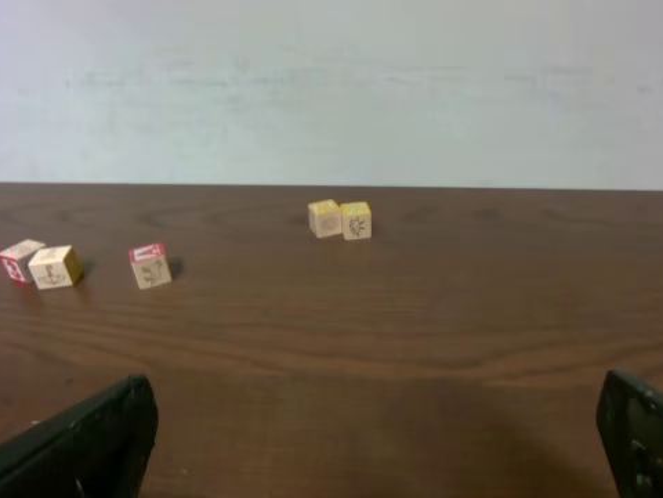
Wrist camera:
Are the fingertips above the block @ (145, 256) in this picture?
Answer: no
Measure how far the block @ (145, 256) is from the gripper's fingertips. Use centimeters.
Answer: 37.6 centimeters
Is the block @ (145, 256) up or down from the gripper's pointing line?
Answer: down
